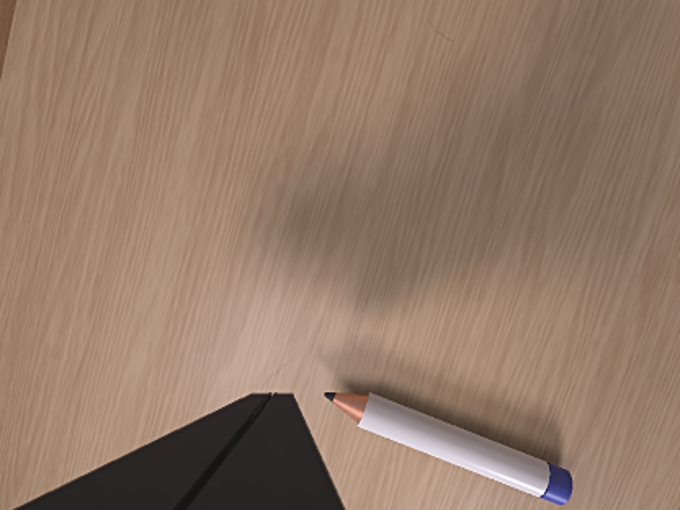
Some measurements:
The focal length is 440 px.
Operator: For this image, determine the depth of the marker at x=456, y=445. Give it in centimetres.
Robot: Approximately 20.0 cm.
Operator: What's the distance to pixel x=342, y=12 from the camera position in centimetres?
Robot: It's 20.1 cm away.
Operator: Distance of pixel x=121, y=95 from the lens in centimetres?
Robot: Estimated at 22.1 cm.
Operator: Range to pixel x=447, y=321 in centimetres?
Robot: 20.9 cm.
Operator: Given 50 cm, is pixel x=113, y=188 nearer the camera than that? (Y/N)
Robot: Y
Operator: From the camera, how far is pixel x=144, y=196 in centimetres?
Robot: About 22.4 cm from the camera.
